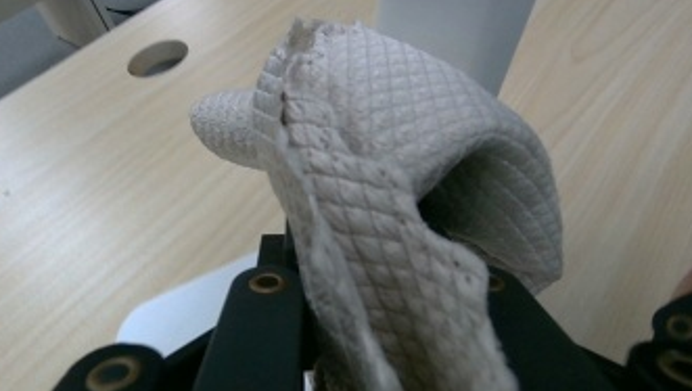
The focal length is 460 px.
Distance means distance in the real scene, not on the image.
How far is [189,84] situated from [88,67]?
4.14 inches

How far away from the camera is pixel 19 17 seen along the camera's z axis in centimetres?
204.4

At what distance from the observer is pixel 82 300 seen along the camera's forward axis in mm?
211

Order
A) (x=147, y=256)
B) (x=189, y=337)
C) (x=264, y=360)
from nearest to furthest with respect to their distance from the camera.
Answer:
(x=264, y=360), (x=189, y=337), (x=147, y=256)

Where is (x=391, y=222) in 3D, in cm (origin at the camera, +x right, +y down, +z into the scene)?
(0.7, 0.4, 6.8)

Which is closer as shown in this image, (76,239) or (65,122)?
(76,239)

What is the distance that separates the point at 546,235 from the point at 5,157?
33.4 centimetres

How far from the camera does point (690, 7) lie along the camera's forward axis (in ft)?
0.960

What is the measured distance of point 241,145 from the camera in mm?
137

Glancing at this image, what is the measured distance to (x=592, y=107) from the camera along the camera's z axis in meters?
0.249

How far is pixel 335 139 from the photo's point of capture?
2.96 inches

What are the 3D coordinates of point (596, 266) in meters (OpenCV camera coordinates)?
(0.101, 0.029, 0.193)

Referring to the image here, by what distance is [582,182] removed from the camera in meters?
0.220

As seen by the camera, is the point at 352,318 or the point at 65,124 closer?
the point at 352,318

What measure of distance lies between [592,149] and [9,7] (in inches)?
62.34

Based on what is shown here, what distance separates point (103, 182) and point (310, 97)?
22.9cm

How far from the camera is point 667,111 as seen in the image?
0.242 m

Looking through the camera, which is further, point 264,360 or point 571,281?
point 571,281

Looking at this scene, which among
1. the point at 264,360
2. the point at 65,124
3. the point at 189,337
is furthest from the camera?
the point at 65,124

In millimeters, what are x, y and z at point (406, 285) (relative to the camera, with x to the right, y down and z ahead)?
(9, 13, 67)

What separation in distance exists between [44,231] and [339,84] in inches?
9.23

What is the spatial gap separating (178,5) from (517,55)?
0.972 feet

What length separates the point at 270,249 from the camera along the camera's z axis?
0.096m
